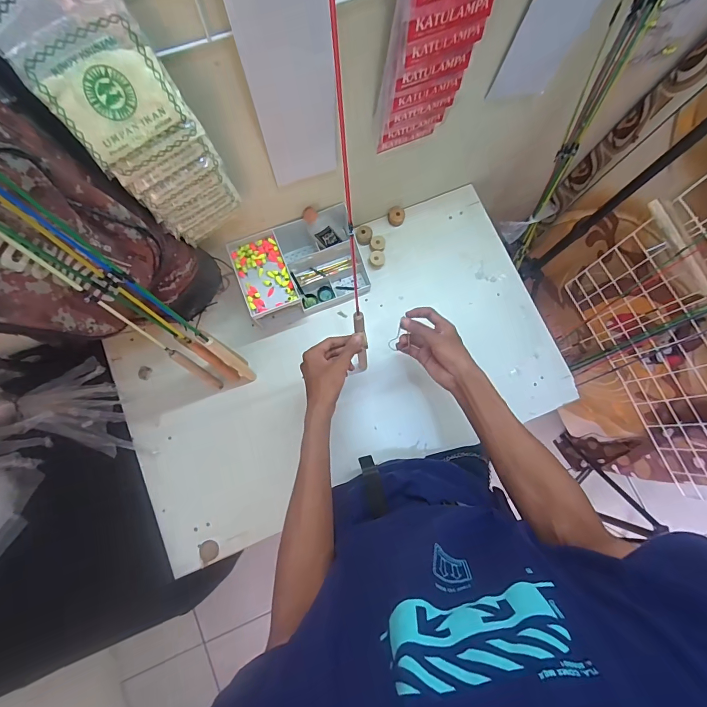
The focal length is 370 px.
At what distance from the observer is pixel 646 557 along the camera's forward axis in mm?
286

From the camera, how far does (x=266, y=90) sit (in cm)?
53.7

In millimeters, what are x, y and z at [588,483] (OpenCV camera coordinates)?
(738, 407, 1171)

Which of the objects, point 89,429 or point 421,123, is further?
point 89,429

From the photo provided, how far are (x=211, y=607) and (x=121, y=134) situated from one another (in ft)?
4.688

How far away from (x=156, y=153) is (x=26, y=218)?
0.128 metres

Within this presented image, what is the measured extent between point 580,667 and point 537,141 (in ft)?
2.985

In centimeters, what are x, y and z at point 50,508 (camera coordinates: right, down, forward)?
(-53.8, 27.5, 66.2)

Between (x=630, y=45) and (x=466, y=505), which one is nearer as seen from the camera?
(x=466, y=505)

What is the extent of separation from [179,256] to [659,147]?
88.8 cm

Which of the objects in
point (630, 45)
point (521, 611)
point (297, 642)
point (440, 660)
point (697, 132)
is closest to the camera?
point (440, 660)

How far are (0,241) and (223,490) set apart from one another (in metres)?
0.529

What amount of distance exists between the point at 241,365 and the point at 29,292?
1.169ft

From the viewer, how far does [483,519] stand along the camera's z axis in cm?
40.7

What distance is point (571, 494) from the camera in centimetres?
41.4

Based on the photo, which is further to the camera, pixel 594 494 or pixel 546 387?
pixel 594 494

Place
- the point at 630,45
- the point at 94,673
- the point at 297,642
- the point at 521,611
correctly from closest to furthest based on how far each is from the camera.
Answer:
the point at 521,611 < the point at 297,642 < the point at 630,45 < the point at 94,673

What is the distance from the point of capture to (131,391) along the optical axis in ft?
2.285

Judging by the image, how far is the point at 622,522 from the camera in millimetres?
1067

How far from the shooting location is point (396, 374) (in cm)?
72.7

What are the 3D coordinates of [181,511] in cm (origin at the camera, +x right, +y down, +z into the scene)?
(-30.6, 28.1, 66.4)

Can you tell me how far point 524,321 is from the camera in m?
0.739

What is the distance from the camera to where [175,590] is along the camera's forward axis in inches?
25.54
